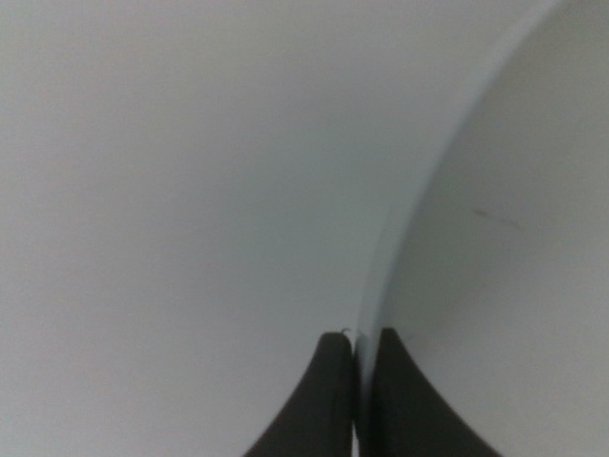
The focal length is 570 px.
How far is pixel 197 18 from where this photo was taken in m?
0.202

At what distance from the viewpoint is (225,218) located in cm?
21.3

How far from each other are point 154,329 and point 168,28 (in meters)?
0.107

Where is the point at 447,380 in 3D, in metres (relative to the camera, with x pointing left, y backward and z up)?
(-0.035, -0.138, -0.037)

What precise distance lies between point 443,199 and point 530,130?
0.98 inches

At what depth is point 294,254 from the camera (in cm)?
21.9

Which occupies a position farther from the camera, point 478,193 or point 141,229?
point 141,229

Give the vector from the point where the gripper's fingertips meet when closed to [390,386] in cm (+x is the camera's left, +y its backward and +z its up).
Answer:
(-0.2, 2.7, 0.6)

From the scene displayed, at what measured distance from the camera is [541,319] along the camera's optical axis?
0.140 m

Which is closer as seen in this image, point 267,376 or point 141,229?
point 141,229

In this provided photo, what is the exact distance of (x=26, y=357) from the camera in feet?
0.682

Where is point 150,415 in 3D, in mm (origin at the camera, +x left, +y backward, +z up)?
(57, -220, -70)

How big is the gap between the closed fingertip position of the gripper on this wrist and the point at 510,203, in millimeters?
52

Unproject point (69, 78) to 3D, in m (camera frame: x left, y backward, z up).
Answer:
(0.078, -0.197, 0.050)

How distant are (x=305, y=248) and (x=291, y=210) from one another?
16 millimetres

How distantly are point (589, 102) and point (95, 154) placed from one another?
15.5cm

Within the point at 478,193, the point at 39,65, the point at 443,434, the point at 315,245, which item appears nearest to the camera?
the point at 443,434

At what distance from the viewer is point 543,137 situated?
0.414 feet

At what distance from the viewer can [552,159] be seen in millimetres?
128

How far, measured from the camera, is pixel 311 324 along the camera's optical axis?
0.227 m

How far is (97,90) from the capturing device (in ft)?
0.653

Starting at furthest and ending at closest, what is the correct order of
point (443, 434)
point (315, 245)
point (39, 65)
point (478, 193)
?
point (315, 245) > point (39, 65) > point (478, 193) > point (443, 434)

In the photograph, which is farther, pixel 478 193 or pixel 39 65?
pixel 39 65

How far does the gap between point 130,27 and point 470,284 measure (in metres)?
0.142

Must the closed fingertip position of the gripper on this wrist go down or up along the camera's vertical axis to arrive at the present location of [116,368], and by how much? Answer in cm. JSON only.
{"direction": "down", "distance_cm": 2.0}

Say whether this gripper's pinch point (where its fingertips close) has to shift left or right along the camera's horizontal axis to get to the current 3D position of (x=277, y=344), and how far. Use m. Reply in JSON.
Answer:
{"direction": "left", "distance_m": 0.022}

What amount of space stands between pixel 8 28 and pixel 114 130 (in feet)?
0.144
